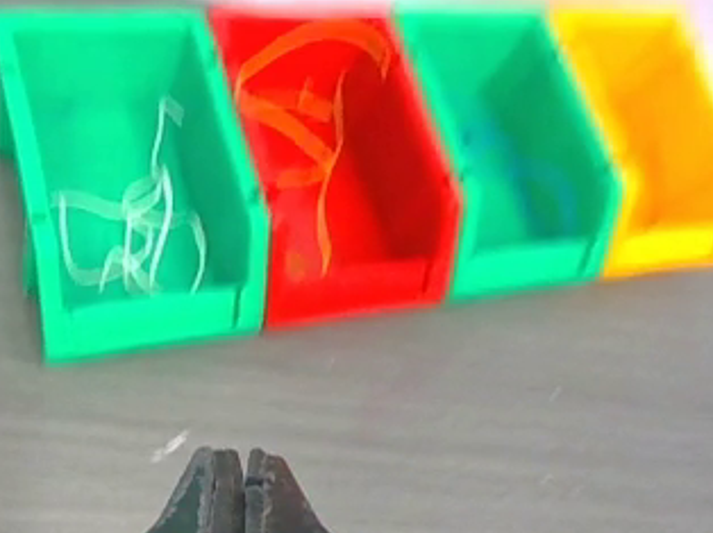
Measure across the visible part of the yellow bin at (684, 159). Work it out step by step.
True size ≈ 18.5 cm
Edges: (641, 12), (693, 265)
Size in the image = sqrt((693 - 641)^2 + (265 - 12)^2) = 258 px
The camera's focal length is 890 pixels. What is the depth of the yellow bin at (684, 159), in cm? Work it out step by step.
Distance = focal length * true size / size in the image = 890 * 18.5 / 258 = 63.8 cm
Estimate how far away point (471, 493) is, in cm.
52.8
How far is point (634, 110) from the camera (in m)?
0.671
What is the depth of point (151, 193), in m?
0.538
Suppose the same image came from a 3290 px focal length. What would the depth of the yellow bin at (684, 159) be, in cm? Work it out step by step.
Distance = focal length * true size / size in the image = 3290 * 18.5 / 258 = 235.9 cm
